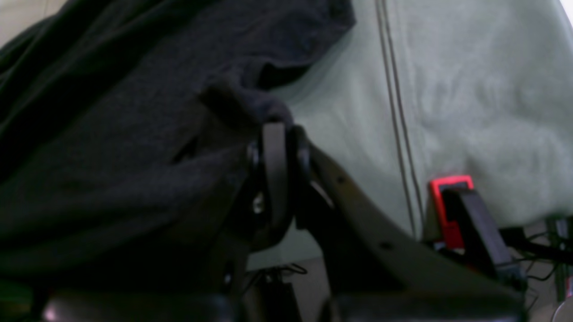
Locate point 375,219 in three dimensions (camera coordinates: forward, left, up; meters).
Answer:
(0.065, -0.023, -0.015)

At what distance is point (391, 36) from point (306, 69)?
85mm

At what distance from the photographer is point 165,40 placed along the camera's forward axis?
23.4 centimetres

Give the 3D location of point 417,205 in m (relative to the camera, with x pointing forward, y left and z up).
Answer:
(0.203, -0.108, -0.037)

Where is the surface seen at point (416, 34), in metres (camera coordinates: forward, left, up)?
(0.223, -0.118, 0.116)

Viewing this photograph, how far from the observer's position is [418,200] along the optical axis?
0.669 ft

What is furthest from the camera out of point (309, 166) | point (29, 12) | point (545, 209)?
point (29, 12)

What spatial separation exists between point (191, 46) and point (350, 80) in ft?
0.502

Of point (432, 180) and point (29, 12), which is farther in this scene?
point (29, 12)

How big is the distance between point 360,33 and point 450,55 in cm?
8.2

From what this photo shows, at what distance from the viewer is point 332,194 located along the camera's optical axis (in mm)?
75

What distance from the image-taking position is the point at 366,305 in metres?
0.038

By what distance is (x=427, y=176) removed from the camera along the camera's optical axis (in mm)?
205

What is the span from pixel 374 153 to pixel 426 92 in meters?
0.071

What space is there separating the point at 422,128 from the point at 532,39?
0.404 feet

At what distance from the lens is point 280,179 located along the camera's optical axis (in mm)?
98

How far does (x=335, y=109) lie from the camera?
0.225 m

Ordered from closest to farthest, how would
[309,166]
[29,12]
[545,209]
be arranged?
[309,166], [545,209], [29,12]

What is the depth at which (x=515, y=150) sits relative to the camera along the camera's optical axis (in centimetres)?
19.8

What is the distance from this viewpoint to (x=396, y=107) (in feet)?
0.710

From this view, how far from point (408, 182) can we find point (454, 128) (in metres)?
0.060

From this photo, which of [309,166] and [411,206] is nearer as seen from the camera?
[309,166]

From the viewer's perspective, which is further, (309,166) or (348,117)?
(348,117)
